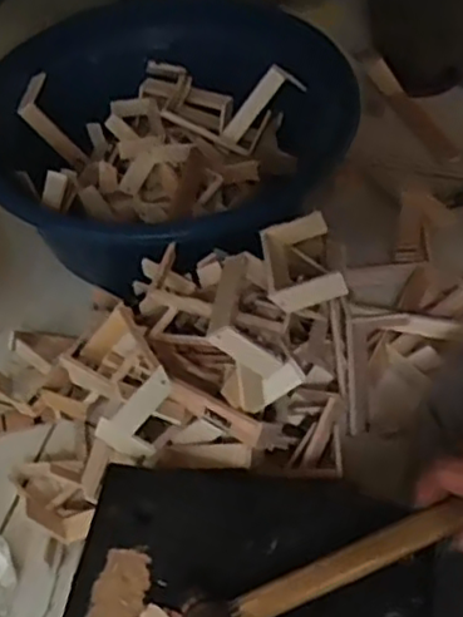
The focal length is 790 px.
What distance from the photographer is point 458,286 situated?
740 mm

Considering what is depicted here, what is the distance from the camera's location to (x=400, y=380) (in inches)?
27.30

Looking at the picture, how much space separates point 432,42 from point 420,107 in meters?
0.073

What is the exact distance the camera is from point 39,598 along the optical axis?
1.881 ft

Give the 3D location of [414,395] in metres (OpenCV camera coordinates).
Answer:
(0.156, 0.076, 0.694)

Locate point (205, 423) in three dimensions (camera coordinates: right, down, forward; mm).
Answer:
(-19, 82, 559)

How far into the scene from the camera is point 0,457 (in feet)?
2.140

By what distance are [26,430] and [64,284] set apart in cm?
16.1

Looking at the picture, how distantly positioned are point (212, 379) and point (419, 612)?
8.79 inches

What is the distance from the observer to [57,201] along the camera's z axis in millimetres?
741

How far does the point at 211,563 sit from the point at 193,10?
0.548 meters

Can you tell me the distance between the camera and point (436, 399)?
1.889ft

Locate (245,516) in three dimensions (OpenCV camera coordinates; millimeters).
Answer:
(8, 127, 481)

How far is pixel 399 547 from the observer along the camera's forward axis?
440 millimetres

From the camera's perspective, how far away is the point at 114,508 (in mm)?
482

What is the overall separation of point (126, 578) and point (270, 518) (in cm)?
9.3

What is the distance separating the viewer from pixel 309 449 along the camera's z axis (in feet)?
1.952
